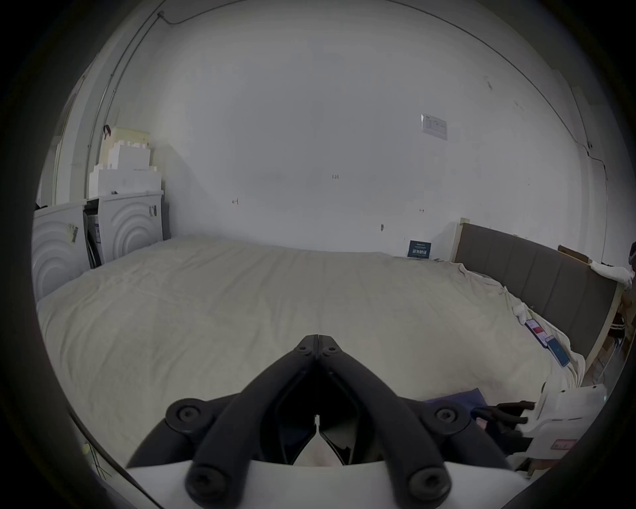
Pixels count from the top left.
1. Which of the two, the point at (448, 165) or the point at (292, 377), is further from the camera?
the point at (448, 165)
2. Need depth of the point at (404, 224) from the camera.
approximately 115.8cm
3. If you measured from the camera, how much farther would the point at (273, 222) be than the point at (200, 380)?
approximately 93.8cm
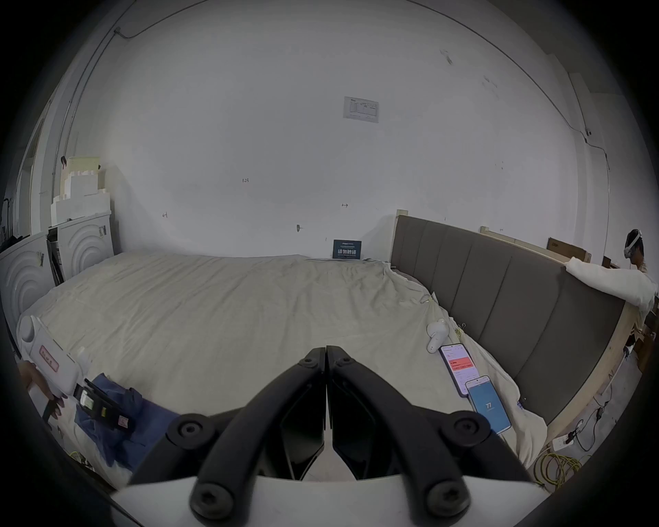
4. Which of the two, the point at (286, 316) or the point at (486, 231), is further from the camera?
the point at (486, 231)
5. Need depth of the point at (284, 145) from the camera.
approximately 99.0cm
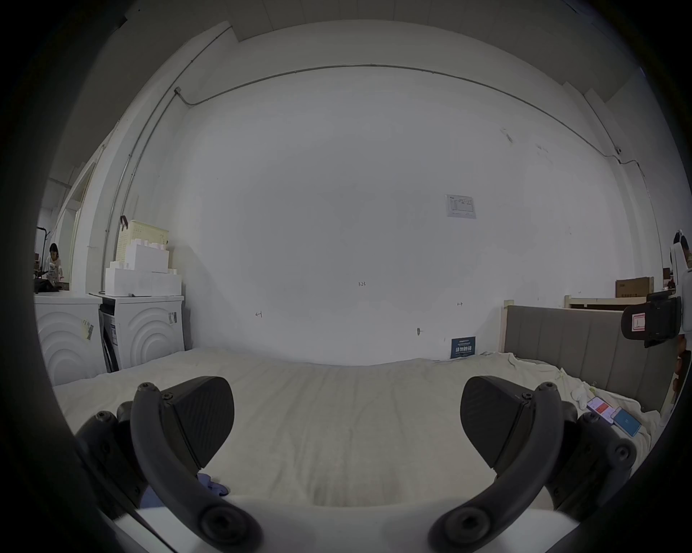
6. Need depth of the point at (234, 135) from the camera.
approximately 133.0cm
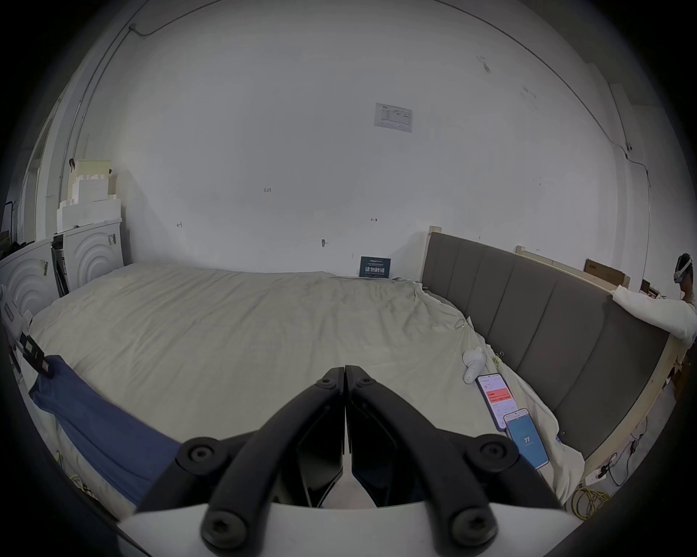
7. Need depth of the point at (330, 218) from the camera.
approximately 110.0cm
